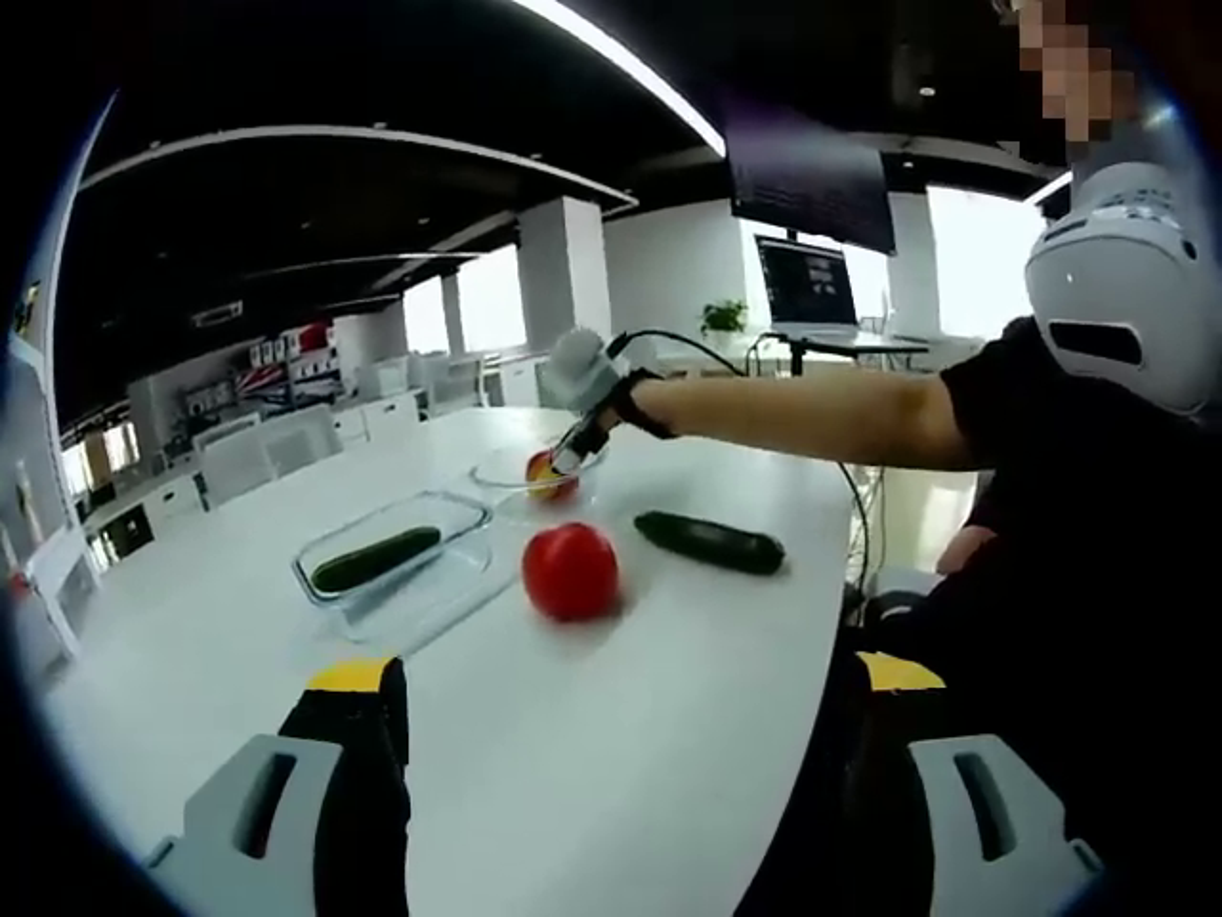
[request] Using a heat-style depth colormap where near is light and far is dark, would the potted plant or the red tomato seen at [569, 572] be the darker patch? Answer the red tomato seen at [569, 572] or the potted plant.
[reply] The potted plant
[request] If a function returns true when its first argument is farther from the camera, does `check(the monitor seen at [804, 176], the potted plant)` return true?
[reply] No
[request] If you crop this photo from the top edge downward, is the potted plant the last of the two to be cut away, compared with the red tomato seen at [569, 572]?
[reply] No
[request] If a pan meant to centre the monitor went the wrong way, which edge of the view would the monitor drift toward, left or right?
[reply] Right
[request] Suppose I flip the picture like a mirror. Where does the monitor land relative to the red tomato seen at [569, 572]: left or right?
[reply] Left
